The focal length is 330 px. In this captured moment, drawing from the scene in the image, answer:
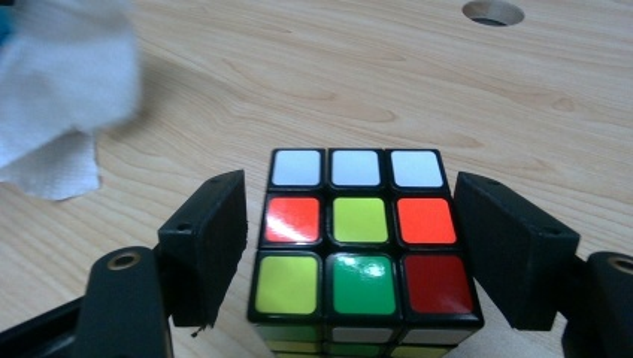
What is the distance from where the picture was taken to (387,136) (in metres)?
0.189

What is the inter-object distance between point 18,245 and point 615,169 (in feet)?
0.984

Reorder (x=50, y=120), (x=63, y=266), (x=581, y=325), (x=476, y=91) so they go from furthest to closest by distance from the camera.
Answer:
1. (x=476, y=91)
2. (x=50, y=120)
3. (x=63, y=266)
4. (x=581, y=325)

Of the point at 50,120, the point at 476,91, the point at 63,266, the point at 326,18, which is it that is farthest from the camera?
the point at 326,18

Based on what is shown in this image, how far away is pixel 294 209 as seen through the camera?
8.1cm

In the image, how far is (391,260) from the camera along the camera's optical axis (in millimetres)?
72

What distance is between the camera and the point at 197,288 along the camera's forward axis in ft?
0.222

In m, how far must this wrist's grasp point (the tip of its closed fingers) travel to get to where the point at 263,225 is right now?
0.039

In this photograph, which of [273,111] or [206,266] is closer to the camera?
[206,266]

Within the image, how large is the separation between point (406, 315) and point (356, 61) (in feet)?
0.678

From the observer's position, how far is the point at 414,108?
203 mm

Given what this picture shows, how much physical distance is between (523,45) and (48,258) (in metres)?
0.325

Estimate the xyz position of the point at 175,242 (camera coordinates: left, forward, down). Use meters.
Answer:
(0.028, 0.065, 0.013)

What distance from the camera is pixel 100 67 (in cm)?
18.0

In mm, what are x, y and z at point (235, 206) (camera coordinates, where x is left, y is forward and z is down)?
(21, 85, 7)

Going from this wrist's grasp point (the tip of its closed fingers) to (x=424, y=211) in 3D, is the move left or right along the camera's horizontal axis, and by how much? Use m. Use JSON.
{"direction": "right", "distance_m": 0.018}

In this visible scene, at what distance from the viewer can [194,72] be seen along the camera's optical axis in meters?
0.239

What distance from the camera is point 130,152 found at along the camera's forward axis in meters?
0.189

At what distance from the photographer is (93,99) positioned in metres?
0.183

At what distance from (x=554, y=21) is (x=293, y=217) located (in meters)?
0.303

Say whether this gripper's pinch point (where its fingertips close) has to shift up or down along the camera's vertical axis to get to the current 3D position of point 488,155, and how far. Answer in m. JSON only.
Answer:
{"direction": "up", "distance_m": 0.019}

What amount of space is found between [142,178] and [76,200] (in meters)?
0.034

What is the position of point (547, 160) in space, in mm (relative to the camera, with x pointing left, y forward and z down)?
(-124, 173, -10)

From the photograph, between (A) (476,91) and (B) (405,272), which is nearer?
(B) (405,272)

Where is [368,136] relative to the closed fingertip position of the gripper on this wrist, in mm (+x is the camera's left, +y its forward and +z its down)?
(-22, 77, -31)

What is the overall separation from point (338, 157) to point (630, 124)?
20.2 cm

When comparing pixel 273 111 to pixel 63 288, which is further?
pixel 273 111
